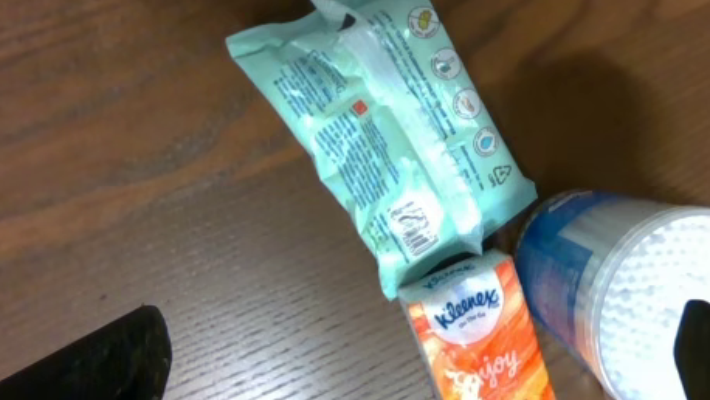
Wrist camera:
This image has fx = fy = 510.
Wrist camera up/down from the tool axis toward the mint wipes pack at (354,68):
up
